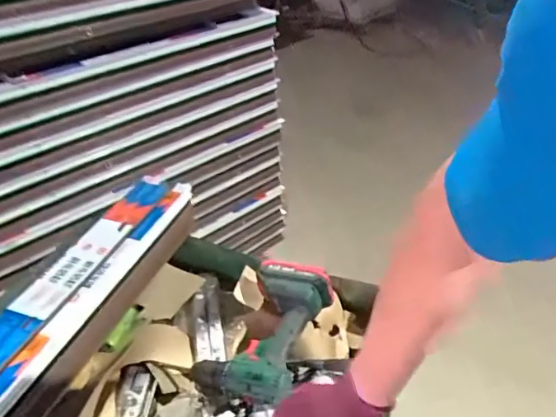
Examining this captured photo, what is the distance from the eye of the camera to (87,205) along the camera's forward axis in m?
1.290

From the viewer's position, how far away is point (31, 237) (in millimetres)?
1217

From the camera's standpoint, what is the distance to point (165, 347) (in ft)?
2.860

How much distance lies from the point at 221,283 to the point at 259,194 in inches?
30.55

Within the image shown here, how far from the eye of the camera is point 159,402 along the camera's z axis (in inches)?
29.71

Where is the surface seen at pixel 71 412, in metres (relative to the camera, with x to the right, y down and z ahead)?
(-0.301, 0.297, 0.729)

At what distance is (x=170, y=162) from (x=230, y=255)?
0.585 metres

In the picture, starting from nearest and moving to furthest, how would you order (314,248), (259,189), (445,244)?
(445,244)
(259,189)
(314,248)

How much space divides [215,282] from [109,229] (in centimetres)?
21.7

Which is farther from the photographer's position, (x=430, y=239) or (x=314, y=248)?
(x=314, y=248)

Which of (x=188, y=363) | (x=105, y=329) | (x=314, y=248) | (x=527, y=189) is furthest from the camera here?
(x=314, y=248)

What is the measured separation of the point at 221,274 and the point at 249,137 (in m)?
0.718

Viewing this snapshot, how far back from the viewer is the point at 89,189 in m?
1.282

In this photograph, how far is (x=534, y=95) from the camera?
28.8 cm

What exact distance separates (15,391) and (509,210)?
2.006 feet

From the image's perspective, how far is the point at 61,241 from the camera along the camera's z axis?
1268mm

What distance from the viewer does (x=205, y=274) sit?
3.188 ft

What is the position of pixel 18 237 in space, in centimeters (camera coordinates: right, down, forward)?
(-62.2, 7.0, 119.8)

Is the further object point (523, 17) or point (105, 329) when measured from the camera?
point (105, 329)

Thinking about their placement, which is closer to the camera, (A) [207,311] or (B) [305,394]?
(B) [305,394]

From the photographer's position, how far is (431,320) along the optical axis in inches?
18.34

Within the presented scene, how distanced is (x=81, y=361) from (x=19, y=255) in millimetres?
606

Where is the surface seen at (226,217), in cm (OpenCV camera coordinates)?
(-17.0, 2.9, 166.3)
